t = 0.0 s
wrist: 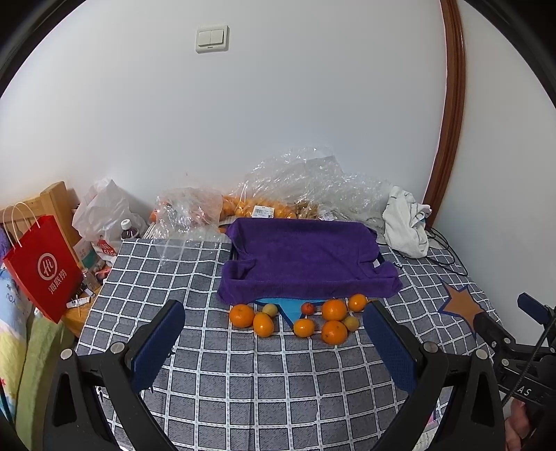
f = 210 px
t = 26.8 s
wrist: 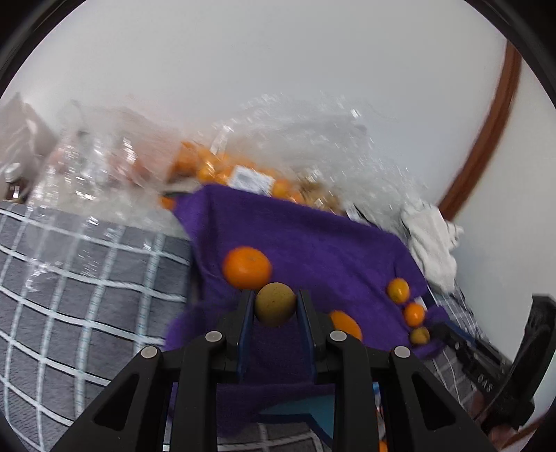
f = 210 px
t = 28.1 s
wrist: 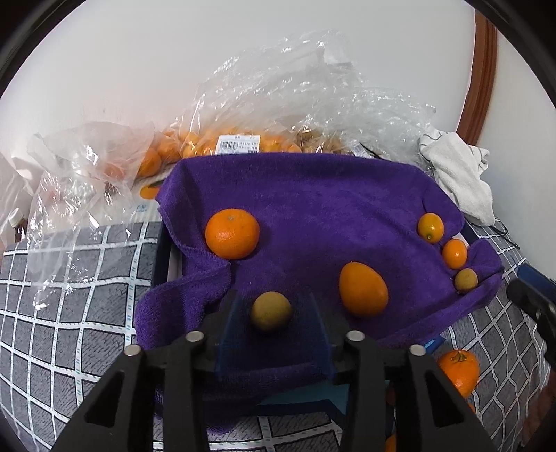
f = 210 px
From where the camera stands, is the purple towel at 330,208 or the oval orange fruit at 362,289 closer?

oval orange fruit

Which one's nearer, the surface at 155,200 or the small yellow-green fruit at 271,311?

small yellow-green fruit at 271,311

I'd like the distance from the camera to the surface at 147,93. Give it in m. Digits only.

0.241

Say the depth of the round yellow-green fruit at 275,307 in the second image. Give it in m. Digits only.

0.107

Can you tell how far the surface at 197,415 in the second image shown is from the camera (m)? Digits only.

0.041

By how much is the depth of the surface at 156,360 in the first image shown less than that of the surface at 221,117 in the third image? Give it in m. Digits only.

0.186

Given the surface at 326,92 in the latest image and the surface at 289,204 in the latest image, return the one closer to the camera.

surface at 289,204 in the latest image

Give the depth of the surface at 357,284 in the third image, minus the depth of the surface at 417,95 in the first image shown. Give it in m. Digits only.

-0.336

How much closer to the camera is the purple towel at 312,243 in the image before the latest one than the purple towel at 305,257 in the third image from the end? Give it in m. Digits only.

0.191

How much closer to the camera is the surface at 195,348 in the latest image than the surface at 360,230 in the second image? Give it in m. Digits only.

0.240

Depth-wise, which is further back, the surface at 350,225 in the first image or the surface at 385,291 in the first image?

surface at 350,225 in the first image

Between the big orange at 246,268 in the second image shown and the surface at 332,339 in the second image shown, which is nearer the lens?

surface at 332,339 in the second image shown

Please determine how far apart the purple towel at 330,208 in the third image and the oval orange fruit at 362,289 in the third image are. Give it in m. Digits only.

0.111

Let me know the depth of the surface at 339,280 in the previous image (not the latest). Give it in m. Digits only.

0.245

